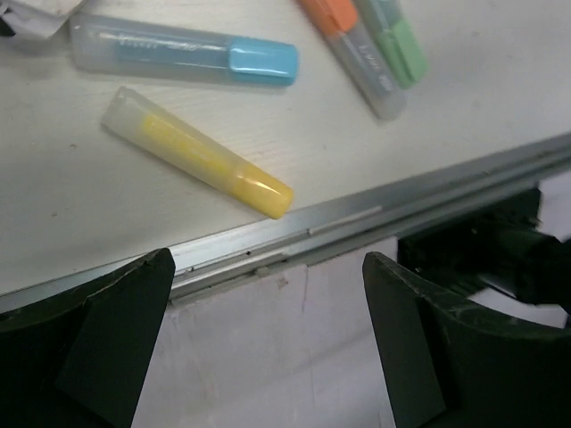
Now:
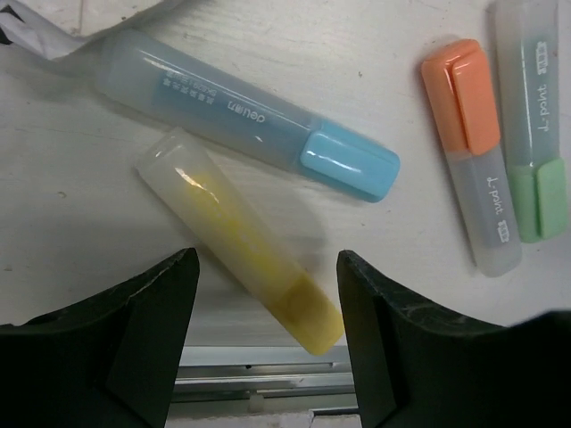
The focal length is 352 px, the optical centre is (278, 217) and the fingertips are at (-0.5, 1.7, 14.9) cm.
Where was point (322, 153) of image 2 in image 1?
[242, 62]
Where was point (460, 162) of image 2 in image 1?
[338, 41]
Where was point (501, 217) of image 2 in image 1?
[380, 72]
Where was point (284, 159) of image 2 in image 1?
[218, 75]
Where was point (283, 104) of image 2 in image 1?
[203, 34]
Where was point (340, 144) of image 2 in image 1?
[251, 52]
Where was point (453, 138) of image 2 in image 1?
[327, 25]
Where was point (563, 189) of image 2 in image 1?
[413, 40]
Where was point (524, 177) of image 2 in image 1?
[386, 40]
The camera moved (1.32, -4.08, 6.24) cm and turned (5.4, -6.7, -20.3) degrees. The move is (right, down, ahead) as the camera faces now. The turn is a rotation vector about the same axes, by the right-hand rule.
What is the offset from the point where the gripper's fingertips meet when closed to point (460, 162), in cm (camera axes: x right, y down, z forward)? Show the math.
Match in image 1: (338, 41)
Lens distortion: small
With the camera's turn undone = (338, 41) rotated by (-5.4, 6.7, 20.3) degrees = (430, 113)
Parallax in y = 113 - 162 = -49 px
Pixels from centre = 113 - 217 = -104 px
Depth = (focal length * move down - pixels from centre * move ahead) / parallax = (352 * (-4.08) - (-104) * 6.24) / (-49) = (-1436.16 - (-648.96)) / (-49) = -787.2 / (-49) = 16.1 cm
Right of the camera = (x - centre x) * depth / focal length = (460 - 278) * 16.1 / 352 = 8.3 cm
Down from the camera = (y - centre y) * depth / focal length = (162 - 217) * 16.1 / 352 = -2.5 cm
From the fingertips = (right, down, depth) - fingertips = (8.3, -2.5, 16.1) - (-0.5, 1.7, 14.9) = (8.8, -4.2, 1.2) cm
Between the fingers? no
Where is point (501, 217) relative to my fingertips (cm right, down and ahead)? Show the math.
Match in image 1: (380, 72)
Lens distortion: small
With the camera's turn undone = (380, 72) rotated by (-5.4, 6.7, 20.3) degrees = (462, 155)
Parallax in y = 155 - 217 = -62 px
Pixels from centre = 155 - 217 = -62 px
Depth = (focal length * move down - pixels from centre * move ahead) / parallax = (352 * (-4.08) - (-62) * 6.24) / (-62) = (-1436.16 - (-386.88)) / (-62) = -1049.28 / (-62) = 16.9 cm
Right of the camera: about 10.9 cm
Down from the camera: about 0.0 cm
From the fingertips = (right, down, depth) - fingertips = (10.9, 0.0, 16.9) - (-0.5, 1.7, 14.9) = (11.4, -1.7, 2.0) cm
Between the fingers? no
